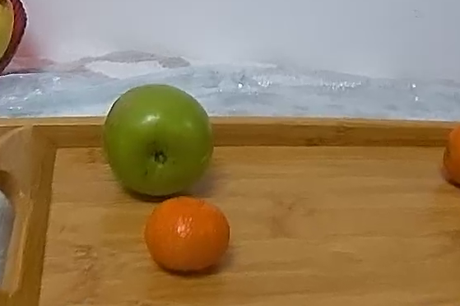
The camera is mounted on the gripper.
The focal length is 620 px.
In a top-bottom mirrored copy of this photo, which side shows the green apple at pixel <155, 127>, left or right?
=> left
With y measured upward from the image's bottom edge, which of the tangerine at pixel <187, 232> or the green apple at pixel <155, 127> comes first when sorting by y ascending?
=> the tangerine
